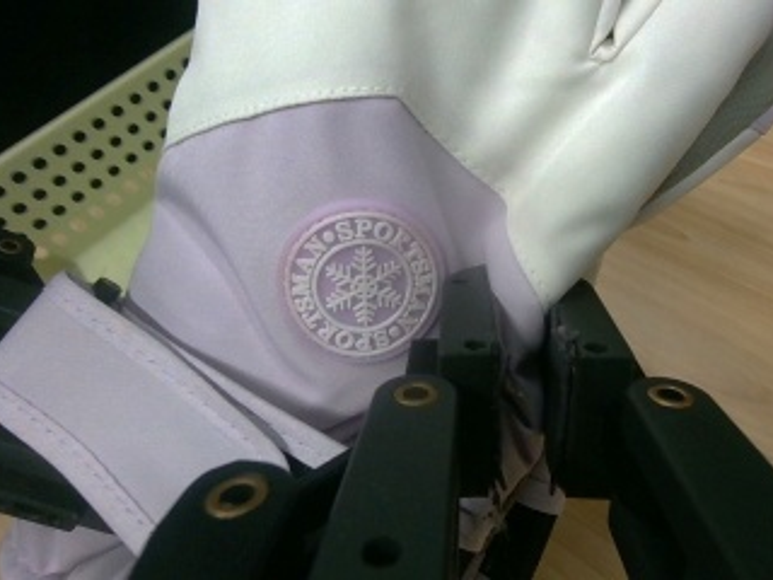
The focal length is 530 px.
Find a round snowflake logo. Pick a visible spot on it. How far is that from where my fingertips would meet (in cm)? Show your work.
Where the fingertips would meet: pixel (502, 320), depth ≈ 11.2 cm
Round snowflake logo: pixel (361, 271), depth ≈ 8.4 cm
Forward = object depth - fingertip depth = 8.4 - 11.2 = -2.8 cm
Right of the fingertips ≈ -2.5 cm
Down from the fingertips ≈ -0.9 cm
Total distance = √(forward² + right² + down²) = √((-2.8)² + (-2.5)² + (-0.9)²) = 3.9 cm
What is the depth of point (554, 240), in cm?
8.7
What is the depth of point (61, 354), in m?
0.08
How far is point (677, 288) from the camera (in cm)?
26.9
